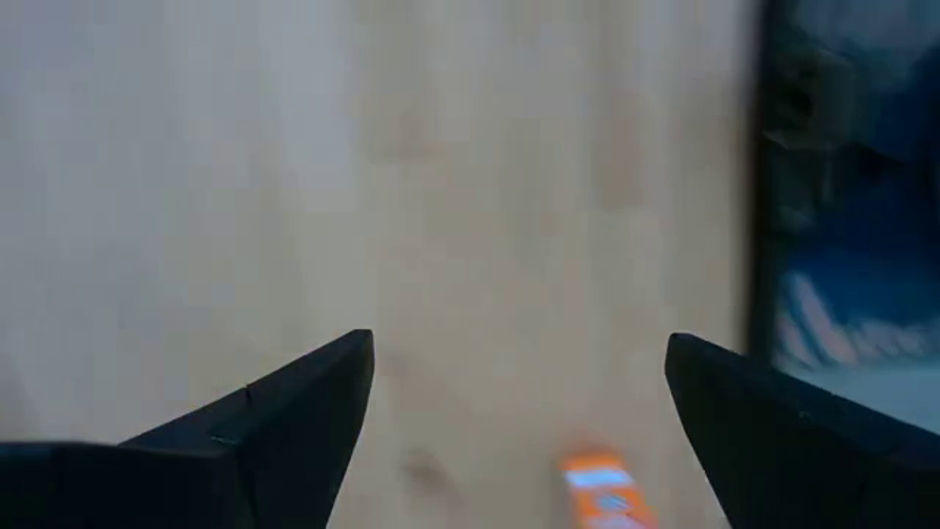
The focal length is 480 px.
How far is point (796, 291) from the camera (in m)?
0.309
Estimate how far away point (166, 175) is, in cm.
27.9
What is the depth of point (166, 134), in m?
0.274
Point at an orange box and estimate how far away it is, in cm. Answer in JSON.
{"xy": [602, 492], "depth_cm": 29.2}
